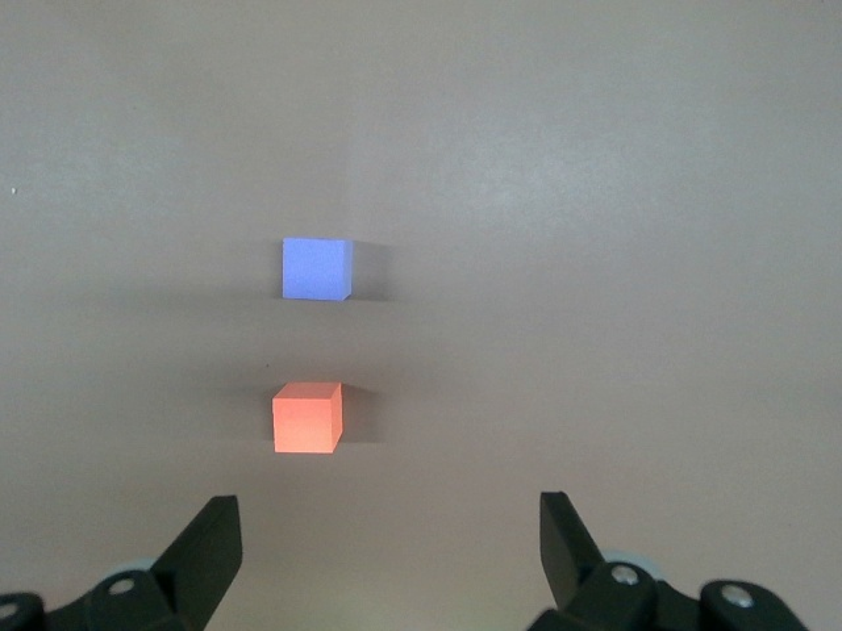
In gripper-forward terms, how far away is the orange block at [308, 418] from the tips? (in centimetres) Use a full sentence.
The fingertips would come level with the orange block at [308, 418] after a forward move of 36 cm.
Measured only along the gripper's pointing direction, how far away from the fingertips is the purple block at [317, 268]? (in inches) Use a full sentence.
The purple block at [317, 268] lies ahead of the gripper tips, along the gripper axis, by 14 in.
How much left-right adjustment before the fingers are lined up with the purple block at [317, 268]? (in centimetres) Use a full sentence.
The lateral move that lines the hand up with the purple block at [317, 268] is 9 cm left.
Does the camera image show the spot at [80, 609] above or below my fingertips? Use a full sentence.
The spot at [80, 609] appears below the fingertips in the camera image.
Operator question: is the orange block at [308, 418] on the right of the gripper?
No
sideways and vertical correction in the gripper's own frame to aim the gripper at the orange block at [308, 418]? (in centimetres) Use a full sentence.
The sideways and vertical offset from the gripper's axis to the orange block at [308, 418] is 11 cm left and 9 cm down.
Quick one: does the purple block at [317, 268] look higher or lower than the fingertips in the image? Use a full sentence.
The purple block at [317, 268] is higher in the image.
